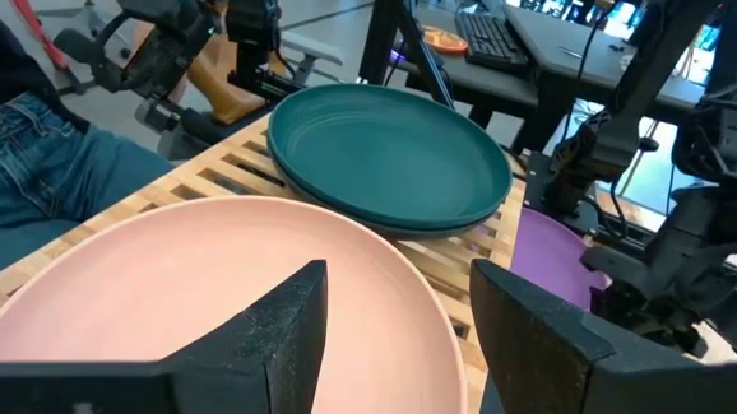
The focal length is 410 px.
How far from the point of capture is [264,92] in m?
0.746

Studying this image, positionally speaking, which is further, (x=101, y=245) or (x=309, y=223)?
(x=309, y=223)

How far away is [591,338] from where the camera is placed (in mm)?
65

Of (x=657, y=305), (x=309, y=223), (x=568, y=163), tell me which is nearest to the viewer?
(x=309, y=223)

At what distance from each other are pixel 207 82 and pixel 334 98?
2.401ft

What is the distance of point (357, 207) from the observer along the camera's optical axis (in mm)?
251

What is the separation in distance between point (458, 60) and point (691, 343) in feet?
2.517

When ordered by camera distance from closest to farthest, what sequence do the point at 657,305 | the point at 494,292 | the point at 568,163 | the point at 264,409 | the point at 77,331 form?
the point at 264,409 → the point at 494,292 → the point at 77,331 → the point at 657,305 → the point at 568,163

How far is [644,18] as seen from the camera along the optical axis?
52.0 cm

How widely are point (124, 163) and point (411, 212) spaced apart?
506mm

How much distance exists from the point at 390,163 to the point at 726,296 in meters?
0.298

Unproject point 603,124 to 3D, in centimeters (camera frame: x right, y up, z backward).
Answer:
(32.4, 11.4, -56.6)

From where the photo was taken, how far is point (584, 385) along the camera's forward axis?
0.061m

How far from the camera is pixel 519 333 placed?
0.261 feet

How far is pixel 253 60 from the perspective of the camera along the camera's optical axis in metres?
0.714

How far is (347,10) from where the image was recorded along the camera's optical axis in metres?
3.099

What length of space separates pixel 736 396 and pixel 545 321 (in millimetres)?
33

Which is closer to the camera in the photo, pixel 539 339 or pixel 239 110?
pixel 539 339

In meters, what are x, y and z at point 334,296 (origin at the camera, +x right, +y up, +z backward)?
(-0.019, -0.050, -0.230)

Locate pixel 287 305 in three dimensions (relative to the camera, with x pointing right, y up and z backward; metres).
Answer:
(-0.015, -0.018, -0.077)

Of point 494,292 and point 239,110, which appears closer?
point 494,292

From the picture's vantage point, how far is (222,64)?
0.993 metres

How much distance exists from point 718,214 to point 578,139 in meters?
0.271
